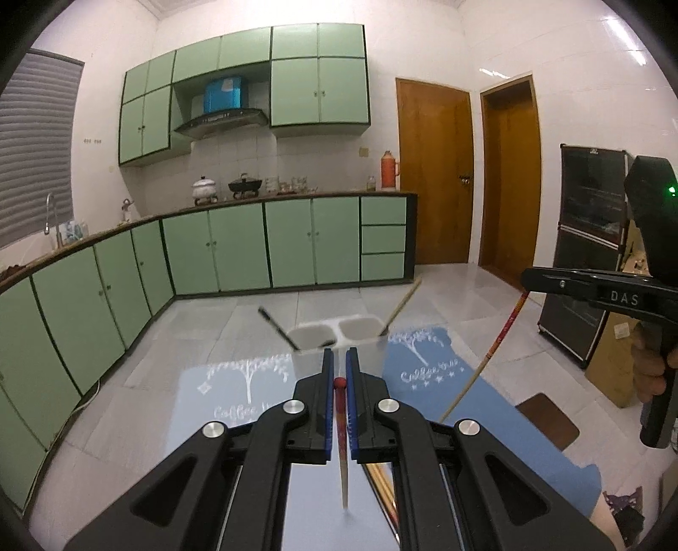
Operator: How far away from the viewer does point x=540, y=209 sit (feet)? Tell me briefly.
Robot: Seen from the camera, point x=540, y=209 lies at a depth of 5.3 feet.
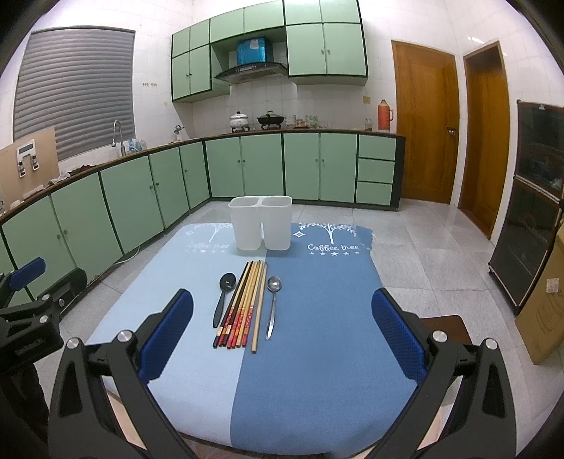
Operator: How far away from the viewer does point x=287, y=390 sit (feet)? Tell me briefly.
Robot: Seen from the camera, point x=287, y=390 lies at a depth of 0.8 feet.
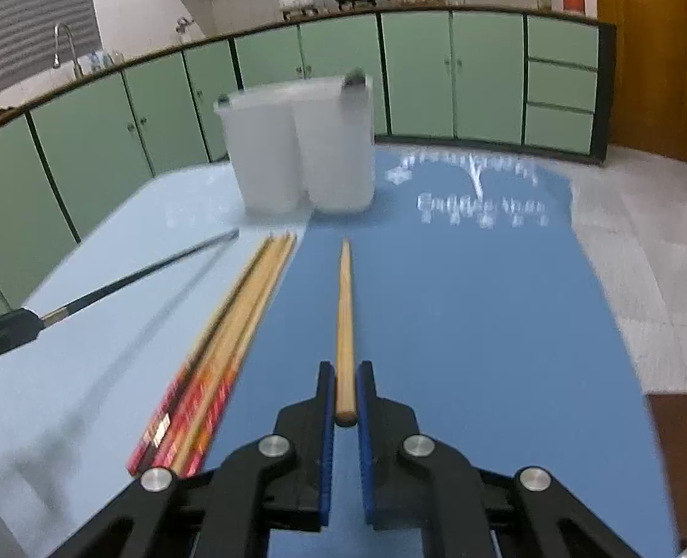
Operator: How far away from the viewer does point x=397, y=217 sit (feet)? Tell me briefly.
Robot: Seen from the camera, point x=397, y=217 lies at a depth of 1.2 feet.
